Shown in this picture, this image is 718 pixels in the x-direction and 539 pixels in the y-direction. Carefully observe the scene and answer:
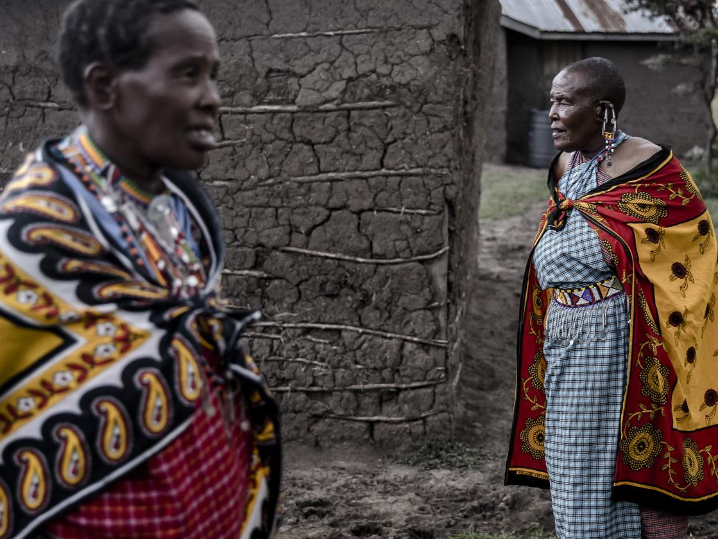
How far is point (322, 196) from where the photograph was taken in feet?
19.8

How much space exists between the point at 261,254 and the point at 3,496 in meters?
4.55

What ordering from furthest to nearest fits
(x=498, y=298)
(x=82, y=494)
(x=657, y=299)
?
1. (x=498, y=298)
2. (x=657, y=299)
3. (x=82, y=494)

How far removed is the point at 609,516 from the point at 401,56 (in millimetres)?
3212

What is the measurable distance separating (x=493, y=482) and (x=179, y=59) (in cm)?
409

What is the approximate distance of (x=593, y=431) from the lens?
3.21 m

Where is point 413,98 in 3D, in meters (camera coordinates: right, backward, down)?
(0.28, -5.84, -0.85)

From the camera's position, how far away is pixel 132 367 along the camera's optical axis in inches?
63.3

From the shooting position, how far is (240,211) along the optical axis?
6130mm

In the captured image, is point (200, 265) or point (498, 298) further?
point (498, 298)

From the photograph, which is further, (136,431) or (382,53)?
(382,53)

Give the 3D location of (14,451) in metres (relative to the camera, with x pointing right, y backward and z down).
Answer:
(-0.45, -1.61, 0.24)

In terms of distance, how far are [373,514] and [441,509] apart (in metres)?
0.30

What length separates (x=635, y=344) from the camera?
3224mm

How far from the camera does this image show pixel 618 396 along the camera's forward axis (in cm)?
320

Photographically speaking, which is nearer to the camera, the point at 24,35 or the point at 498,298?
the point at 24,35

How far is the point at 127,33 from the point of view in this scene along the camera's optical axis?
1694mm

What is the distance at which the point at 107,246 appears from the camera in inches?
64.3

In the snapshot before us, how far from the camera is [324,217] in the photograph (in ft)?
19.8

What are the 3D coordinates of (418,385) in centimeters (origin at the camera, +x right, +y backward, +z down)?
(31, -598, 60)

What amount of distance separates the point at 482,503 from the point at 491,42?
3541 mm

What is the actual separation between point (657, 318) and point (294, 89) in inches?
127

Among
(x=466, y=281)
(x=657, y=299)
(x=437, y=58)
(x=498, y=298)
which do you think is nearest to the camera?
(x=657, y=299)
